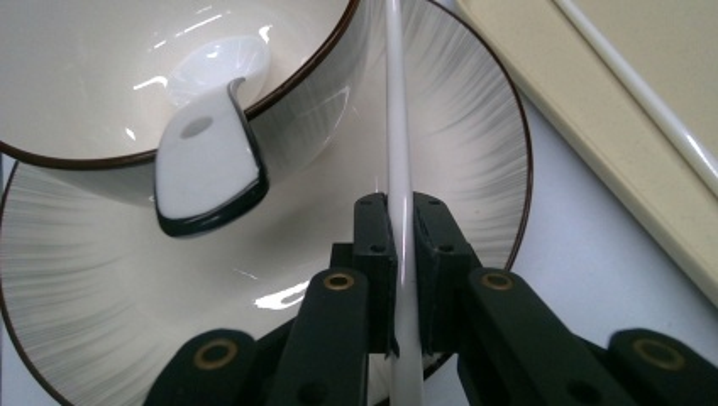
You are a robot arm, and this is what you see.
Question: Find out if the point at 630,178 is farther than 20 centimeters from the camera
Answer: no

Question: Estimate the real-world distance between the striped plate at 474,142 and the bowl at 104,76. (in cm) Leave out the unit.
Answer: 13.3

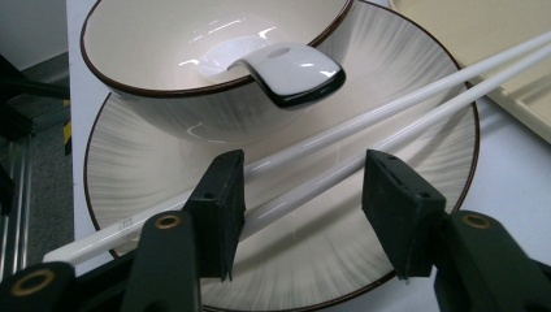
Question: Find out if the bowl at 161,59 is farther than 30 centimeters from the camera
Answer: no

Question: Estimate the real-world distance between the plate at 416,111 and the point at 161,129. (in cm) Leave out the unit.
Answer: 12.1

